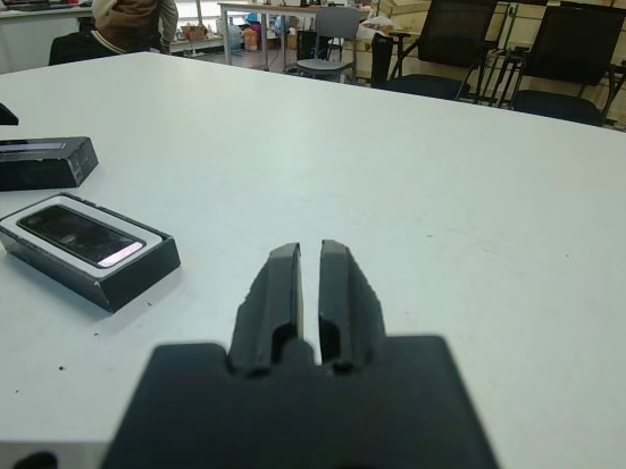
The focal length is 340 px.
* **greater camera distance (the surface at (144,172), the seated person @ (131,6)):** seated person @ (131,6)
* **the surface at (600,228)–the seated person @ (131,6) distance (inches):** 96.4
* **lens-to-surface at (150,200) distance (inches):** 11.1
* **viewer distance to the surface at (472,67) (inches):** 101.8
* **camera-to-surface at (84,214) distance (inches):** 8.6
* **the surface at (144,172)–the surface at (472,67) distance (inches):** 112.6
